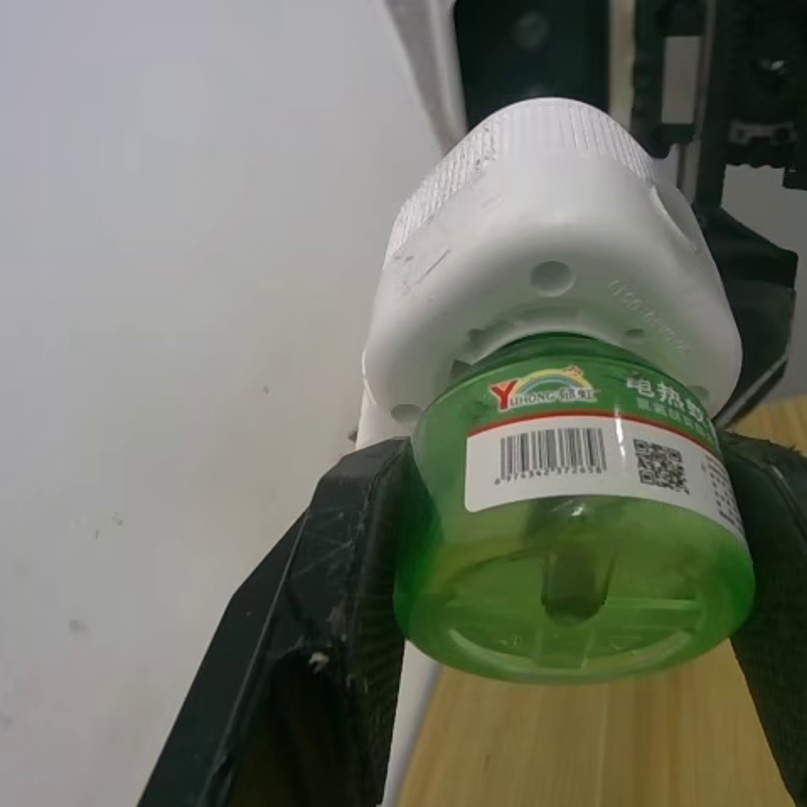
the green bottle at (573, 551) how wide
(Unit: cm) Digits only.
3.7

How far is the green bottle at (573, 551) from me, looking through this camera? (Unit: cm) Digits only.
6.9

